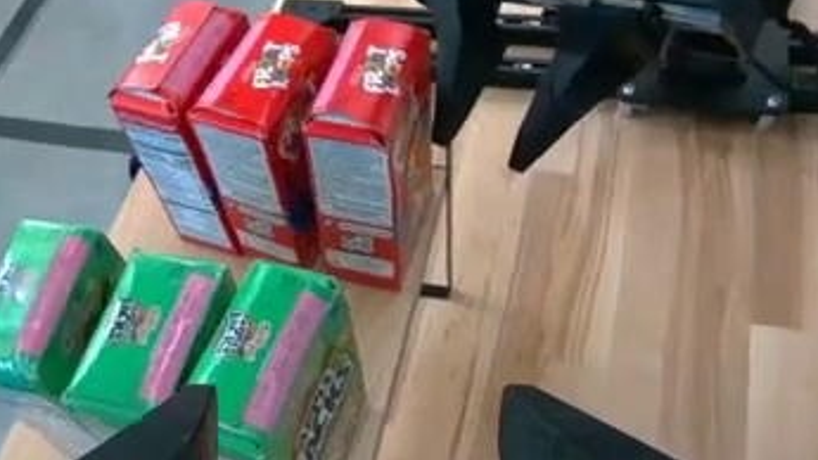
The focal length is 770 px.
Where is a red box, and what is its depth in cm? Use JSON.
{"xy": [176, 67], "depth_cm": 36.5}
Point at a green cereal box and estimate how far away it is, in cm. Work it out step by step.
Position in the image: (176, 292)
Opposite edges: (106, 428), (191, 259)
Apparent size = √((191 − 106)² + (428 − 259)²) = 189 px
Actual size ≈ 7.3 cm
Distance = focal length × actual size / apparent size = 770 × 7.3 / 189 = 29.7 cm
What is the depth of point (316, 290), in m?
0.286
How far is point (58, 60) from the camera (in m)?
2.186
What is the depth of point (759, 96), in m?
0.605
